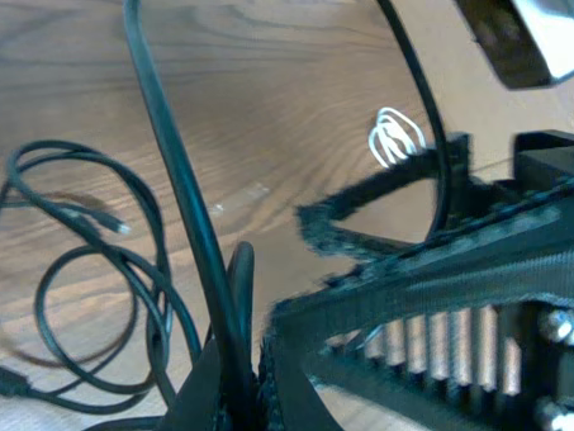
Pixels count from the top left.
1. Which one's nearer, pixel (x=328, y=31) or pixel (x=118, y=213)?
Pixel (x=118, y=213).
2. Tell me which of pixel (x=113, y=28) and pixel (x=366, y=358) sits nearer to the lens.
Pixel (x=366, y=358).
3. I'm trying to figure out if pixel (x=13, y=356) or pixel (x=126, y=94) is closer to the camera. Which?
Pixel (x=13, y=356).
4. Tell me the distance from the viewpoint to pixel (x=463, y=245). Answer in cm. Roughly is fine. Write numbers in words.
Nine centimetres.
